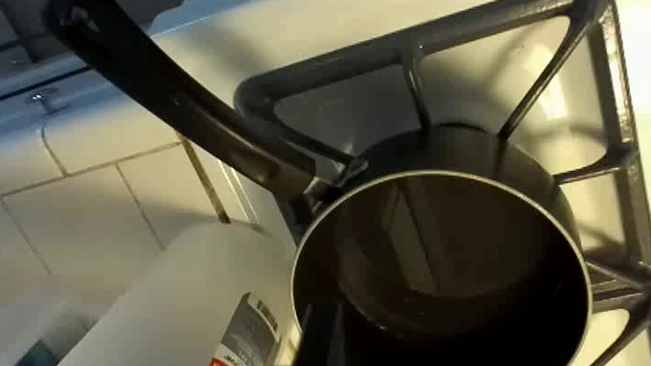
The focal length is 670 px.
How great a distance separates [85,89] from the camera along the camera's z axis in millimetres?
541

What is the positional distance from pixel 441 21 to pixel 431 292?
20.1 cm

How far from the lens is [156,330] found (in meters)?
0.41

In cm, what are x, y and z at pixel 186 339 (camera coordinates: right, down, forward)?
(-8.2, 9.3, 40.3)

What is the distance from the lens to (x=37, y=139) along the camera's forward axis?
530 millimetres

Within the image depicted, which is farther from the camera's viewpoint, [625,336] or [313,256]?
[625,336]

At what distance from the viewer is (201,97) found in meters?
0.34

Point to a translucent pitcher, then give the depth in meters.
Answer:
[131, 348], 0.393 meters

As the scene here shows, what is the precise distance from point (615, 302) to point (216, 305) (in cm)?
29.8

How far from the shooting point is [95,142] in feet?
1.70

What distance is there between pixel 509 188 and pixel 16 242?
419 mm

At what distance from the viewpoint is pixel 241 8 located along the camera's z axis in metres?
0.46

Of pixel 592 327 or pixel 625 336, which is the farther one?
pixel 592 327

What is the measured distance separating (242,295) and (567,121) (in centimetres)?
25.1

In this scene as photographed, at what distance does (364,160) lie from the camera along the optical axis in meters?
0.41

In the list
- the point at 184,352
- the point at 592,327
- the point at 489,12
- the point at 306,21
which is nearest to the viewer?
the point at 184,352

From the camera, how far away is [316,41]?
462mm

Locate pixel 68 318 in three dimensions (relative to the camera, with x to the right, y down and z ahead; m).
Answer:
(-0.170, 0.091, 0.462)
